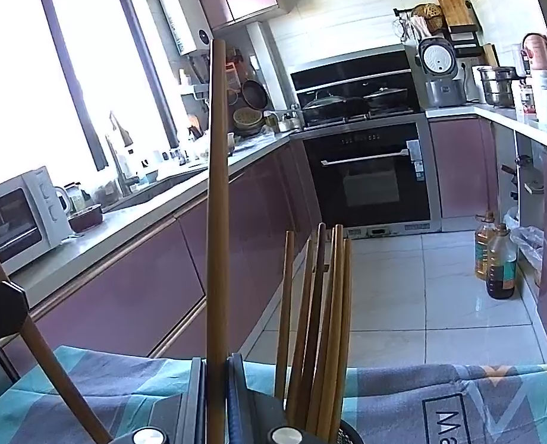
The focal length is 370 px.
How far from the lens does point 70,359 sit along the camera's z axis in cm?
50.4

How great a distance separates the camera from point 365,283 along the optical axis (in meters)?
2.025

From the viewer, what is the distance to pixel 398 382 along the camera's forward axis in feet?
1.055

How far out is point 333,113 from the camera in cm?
250.6

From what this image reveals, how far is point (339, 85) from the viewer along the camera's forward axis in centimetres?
254.9

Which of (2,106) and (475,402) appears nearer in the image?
(475,402)

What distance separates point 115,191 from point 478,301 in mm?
1824

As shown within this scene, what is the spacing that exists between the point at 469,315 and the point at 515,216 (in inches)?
22.75

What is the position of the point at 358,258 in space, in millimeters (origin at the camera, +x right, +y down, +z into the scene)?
(554, 224, 2321)

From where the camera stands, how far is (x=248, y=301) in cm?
166.6

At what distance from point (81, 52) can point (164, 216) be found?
1.421 meters

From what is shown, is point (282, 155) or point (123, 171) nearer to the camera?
point (123, 171)

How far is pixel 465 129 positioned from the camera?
2072 mm

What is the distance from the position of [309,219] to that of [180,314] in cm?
162.6

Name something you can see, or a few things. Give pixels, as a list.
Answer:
- lighter chopstick (217, 224)

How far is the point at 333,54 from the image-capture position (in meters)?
2.695

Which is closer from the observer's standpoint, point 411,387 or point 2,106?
point 411,387

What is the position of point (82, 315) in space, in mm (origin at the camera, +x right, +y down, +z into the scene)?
(-462, 221, 784)
